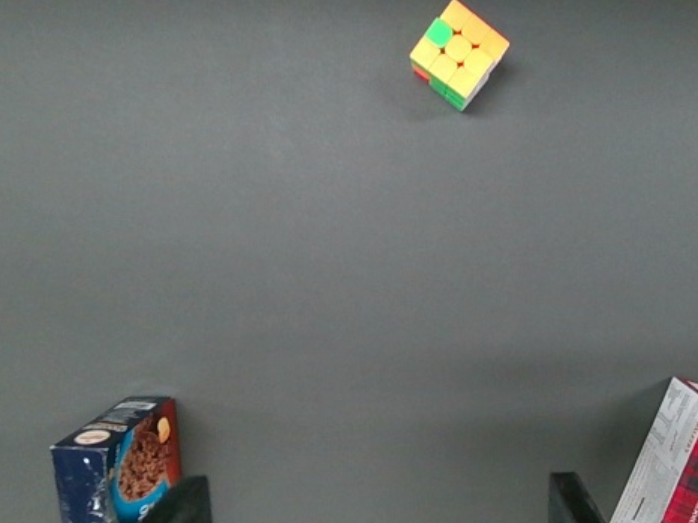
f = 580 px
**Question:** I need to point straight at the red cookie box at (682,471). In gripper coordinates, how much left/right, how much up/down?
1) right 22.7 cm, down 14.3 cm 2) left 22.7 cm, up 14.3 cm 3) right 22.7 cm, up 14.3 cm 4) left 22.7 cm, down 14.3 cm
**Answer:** 1) right 22.7 cm, down 14.3 cm

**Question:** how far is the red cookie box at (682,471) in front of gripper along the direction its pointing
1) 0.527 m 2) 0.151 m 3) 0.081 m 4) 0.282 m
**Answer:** 4) 0.282 m

